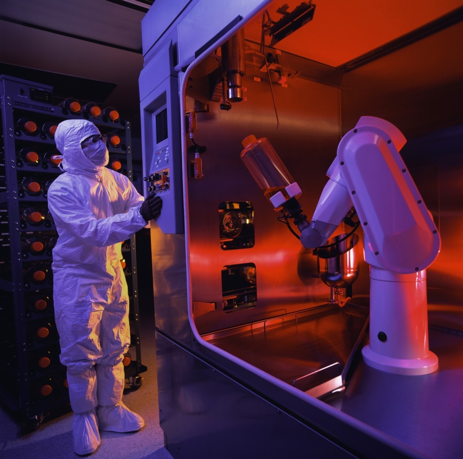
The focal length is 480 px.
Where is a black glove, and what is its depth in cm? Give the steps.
Location: (151, 207)
Edges: (144, 219), (157, 196)
Size in pixels = √((157 − 144)² + (219 − 196)²) = 26 px
Physical size ≈ 11.6 cm
Depth = focal length × physical size ÷ size in pixels = 480 × 11.6 ÷ 26 = 214.2 cm
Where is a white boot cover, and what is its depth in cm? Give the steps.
Location: (114, 401)
Edges: (104, 365), (122, 431)
Size in pixels = √((122 − 104)² + (431 − 365)²) = 68 px
Physical size ≈ 37.3 cm
Depth = focal length × physical size ÷ size in pixels = 480 × 37.3 ÷ 68 = 263.3 cm
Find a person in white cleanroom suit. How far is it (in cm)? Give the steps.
Location: (94, 279)
Edges: (90, 122), (94, 450)
Size in pixels = √((94 − 90)² + (450 − 122)²) = 328 px
Physical size ≈ 171.8 cm
Depth = focal length × physical size ÷ size in pixels = 480 × 171.8 ÷ 328 = 251.4 cm
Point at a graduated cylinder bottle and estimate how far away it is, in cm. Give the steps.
Location: (265, 166)
Edges: (246, 136), (285, 197)
Size in pixels = √((285 − 246)² + (197 − 136)²) = 72 px
Physical size ≈ 27.7 cm
Depth = focal length × physical size ÷ size in pixels = 480 × 27.7 ÷ 72 = 184.7 cm
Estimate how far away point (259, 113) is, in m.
2.131
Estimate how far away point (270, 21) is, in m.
1.825
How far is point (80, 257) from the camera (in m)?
2.462
